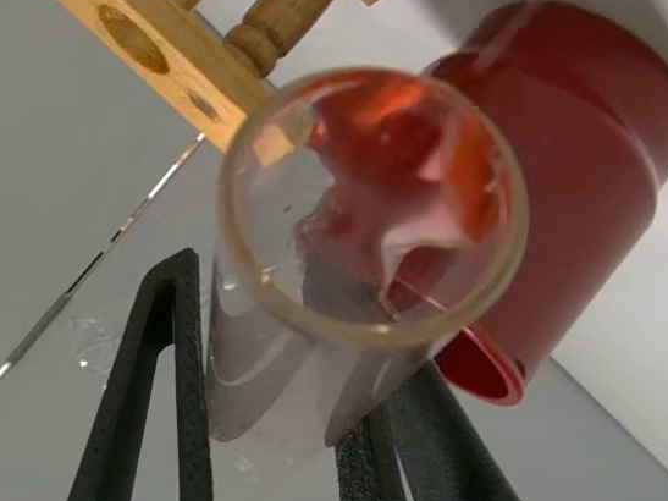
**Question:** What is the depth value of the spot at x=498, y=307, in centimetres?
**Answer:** 20.3 centimetres.

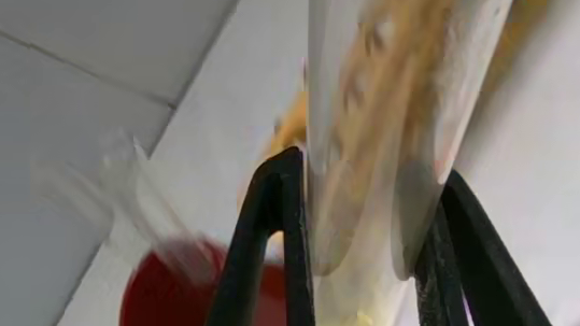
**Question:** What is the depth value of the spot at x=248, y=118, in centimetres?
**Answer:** 47.0 centimetres.

